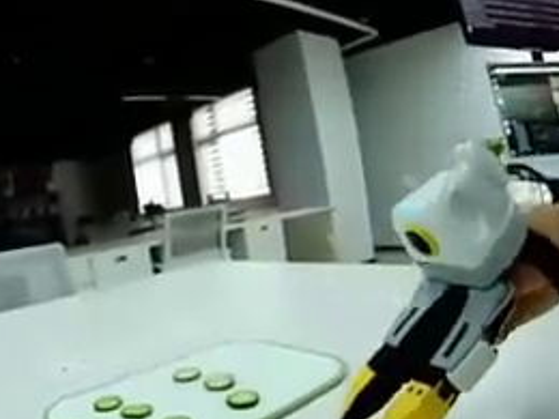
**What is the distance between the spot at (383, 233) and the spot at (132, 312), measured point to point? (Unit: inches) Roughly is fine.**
roughly 187 inches

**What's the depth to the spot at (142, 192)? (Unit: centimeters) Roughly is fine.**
roughly 482 centimeters

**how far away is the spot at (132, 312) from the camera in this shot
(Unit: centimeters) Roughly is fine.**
roughly 84 centimeters

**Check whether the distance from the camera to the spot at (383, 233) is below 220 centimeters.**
no

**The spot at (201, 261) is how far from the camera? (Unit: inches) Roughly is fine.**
roughly 114 inches

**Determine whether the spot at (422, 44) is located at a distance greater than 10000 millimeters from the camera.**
no

